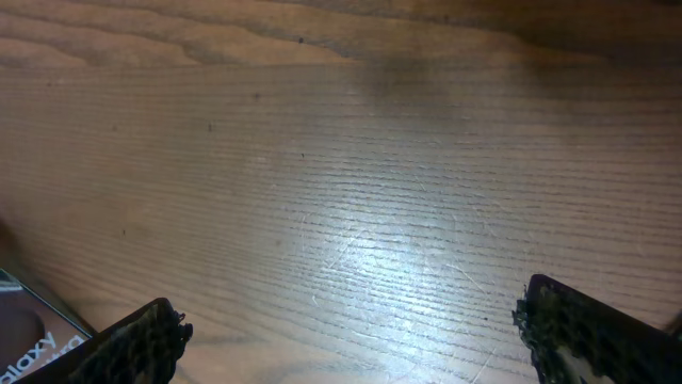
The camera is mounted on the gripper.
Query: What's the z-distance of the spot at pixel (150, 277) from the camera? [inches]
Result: Around 10.1 inches
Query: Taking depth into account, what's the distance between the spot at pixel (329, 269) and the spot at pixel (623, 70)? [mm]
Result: Around 165 millimetres
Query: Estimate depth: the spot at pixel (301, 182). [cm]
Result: Around 19.5 centimetres
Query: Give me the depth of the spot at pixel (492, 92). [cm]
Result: Around 15.2 centimetres
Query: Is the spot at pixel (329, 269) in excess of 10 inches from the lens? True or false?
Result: False
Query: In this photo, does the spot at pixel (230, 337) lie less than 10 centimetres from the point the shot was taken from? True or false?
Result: False
